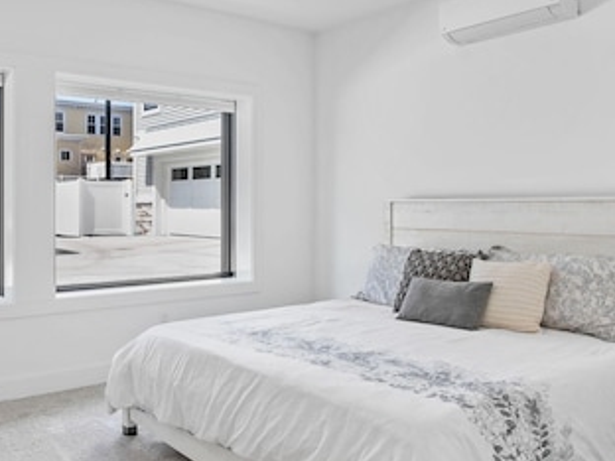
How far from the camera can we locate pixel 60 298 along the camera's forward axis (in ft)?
12.6

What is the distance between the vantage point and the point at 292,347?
2.71 m

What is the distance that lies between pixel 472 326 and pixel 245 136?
2354 millimetres

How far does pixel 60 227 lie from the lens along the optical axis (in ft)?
13.2

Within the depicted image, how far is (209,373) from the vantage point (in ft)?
8.44

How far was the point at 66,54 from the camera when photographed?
376 centimetres

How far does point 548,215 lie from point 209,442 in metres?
2.19

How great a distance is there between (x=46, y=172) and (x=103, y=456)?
1.74 meters

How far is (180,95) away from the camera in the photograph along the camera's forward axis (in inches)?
176

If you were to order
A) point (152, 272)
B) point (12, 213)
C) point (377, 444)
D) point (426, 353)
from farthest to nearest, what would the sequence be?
1. point (152, 272)
2. point (12, 213)
3. point (426, 353)
4. point (377, 444)

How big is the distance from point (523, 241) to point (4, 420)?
116 inches

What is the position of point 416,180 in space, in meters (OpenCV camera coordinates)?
(0.72, -0.34, 4.40)

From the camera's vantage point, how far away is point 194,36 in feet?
14.3

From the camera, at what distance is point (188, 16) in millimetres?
4309

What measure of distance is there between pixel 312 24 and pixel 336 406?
350cm

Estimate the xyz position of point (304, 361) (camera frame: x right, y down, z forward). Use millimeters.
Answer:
(-18, 497, 2482)

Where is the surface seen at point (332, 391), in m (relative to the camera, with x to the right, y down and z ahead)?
(0.07, 0.53, 2.16)

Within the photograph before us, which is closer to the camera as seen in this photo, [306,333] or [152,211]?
[306,333]

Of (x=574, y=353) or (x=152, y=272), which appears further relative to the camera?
(x=152, y=272)

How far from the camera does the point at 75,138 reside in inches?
161

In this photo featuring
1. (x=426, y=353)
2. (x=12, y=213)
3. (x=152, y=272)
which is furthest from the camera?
(x=152, y=272)

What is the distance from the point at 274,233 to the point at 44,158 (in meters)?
1.84
